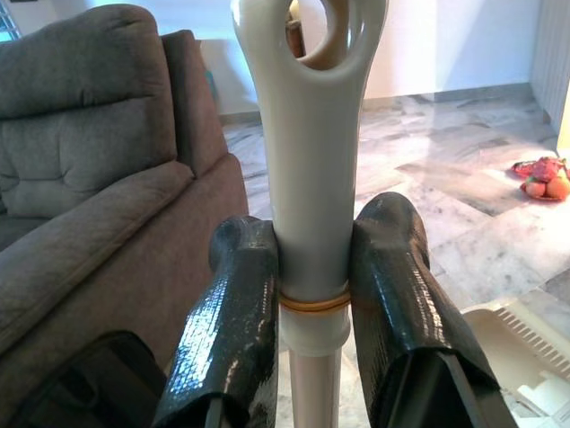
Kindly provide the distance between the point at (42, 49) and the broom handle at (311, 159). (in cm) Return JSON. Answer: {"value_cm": 108.3}
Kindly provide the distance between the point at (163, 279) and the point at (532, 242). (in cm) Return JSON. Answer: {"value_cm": 112.5}
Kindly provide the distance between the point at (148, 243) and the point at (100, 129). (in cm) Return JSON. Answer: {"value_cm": 31.4}
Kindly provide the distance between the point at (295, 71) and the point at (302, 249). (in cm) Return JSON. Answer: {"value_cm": 4.1}
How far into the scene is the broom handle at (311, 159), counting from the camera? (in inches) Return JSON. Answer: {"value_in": 3.0}
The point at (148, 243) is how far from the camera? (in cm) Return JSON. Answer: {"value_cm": 84.8}
